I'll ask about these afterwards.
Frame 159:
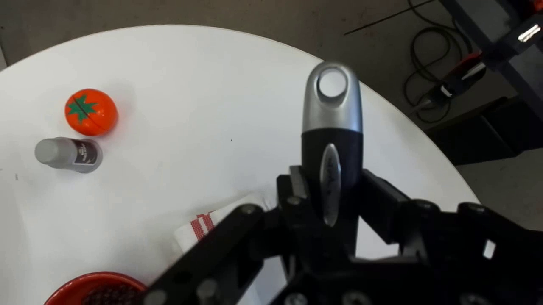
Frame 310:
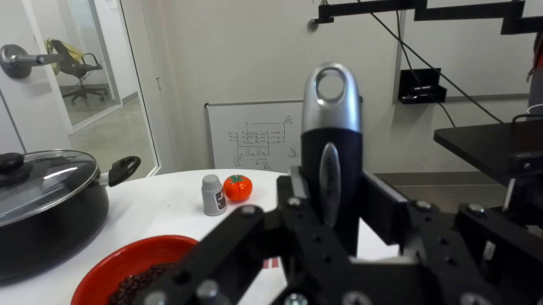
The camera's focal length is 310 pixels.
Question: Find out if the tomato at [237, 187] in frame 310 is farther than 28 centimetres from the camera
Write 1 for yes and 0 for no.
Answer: 1

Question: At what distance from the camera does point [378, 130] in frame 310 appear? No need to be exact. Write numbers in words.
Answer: two hundred four centimetres

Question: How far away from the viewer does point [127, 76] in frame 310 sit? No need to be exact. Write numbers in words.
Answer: one hundred fifty-two centimetres

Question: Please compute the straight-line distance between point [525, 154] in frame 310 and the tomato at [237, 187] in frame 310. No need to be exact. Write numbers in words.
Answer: forty-five centimetres

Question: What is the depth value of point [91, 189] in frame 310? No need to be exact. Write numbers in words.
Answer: fifty-one centimetres

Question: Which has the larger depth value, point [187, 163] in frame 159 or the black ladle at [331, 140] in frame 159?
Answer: point [187, 163] in frame 159

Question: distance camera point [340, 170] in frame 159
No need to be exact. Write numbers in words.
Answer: fifteen centimetres

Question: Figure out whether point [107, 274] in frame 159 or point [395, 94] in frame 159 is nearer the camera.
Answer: point [107, 274] in frame 159

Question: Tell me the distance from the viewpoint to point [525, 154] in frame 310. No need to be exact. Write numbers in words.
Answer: thirty-nine centimetres

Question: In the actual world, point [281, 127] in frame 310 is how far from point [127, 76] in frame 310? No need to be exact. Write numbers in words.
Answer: ninety-five centimetres

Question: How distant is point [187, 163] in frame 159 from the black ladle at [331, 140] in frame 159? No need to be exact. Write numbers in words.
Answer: thirty centimetres

